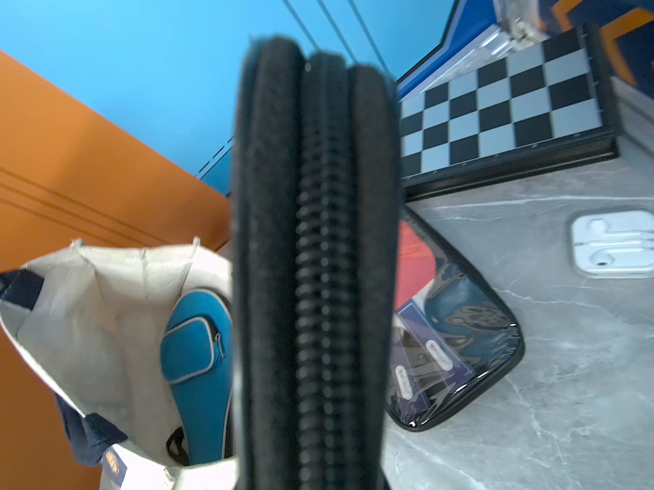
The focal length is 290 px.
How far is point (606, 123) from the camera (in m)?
0.293
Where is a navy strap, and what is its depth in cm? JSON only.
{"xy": [25, 290], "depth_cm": 32.1}
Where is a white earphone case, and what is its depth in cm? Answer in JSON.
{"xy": [618, 243], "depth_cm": 27.7}
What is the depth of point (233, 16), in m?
0.425
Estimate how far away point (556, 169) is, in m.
0.340
